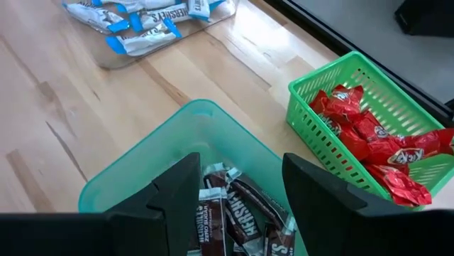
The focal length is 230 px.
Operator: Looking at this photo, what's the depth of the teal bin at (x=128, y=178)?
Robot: 19 cm.
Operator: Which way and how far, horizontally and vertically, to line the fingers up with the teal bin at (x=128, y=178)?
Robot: You'd go 9 cm left and 5 cm down.
